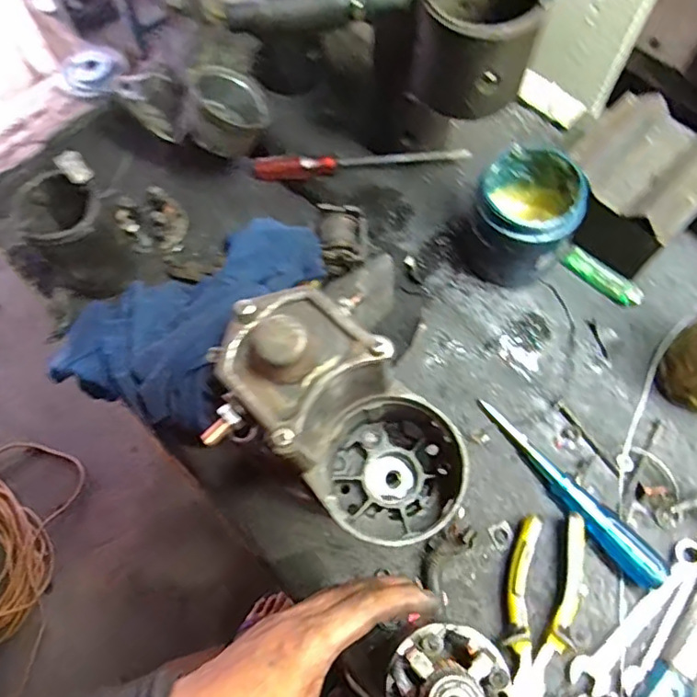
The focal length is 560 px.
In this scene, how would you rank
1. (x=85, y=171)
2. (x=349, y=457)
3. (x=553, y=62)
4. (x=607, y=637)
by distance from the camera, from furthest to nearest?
(x=553, y=62)
(x=85, y=171)
(x=607, y=637)
(x=349, y=457)

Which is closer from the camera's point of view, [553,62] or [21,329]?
[553,62]

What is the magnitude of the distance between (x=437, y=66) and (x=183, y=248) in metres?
0.33

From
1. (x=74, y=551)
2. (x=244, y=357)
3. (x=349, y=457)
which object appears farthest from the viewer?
(x=74, y=551)

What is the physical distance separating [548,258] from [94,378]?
42.9 centimetres

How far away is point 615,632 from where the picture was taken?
1.434 feet

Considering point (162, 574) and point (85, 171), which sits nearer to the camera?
point (85, 171)

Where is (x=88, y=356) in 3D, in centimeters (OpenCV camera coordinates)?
(-23.9, 0.7, 51.2)

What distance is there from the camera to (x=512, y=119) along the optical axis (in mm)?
625

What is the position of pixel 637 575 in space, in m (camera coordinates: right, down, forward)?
(0.227, 0.178, 0.438)

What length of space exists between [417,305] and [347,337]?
301mm

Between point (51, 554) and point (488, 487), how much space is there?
3.939 ft

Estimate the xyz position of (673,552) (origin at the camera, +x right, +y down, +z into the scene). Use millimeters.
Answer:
(268, 168, 459)

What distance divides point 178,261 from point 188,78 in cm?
18.2

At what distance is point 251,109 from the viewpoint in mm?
583

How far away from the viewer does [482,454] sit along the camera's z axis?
0.50 m

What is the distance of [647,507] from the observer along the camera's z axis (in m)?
0.48

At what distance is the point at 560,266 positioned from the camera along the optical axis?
558mm

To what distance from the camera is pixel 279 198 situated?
2.002 feet

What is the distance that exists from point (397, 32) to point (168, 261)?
32.6cm

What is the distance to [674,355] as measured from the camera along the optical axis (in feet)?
1.58

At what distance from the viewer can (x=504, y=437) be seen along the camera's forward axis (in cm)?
50.6
